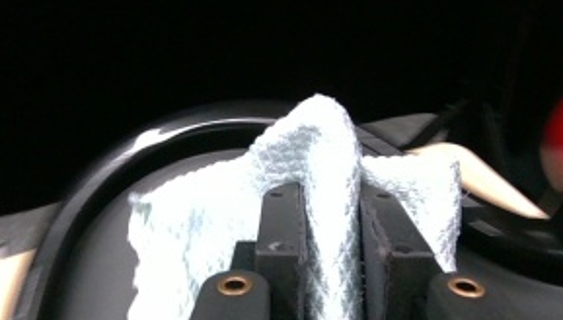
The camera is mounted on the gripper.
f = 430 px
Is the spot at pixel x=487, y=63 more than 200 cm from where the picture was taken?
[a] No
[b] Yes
a
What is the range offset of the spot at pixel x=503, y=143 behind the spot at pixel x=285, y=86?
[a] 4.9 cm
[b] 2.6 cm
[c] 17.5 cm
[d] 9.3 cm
c
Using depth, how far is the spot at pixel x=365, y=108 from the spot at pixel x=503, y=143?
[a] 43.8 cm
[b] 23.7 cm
a
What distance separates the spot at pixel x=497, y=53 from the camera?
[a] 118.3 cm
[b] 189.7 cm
a
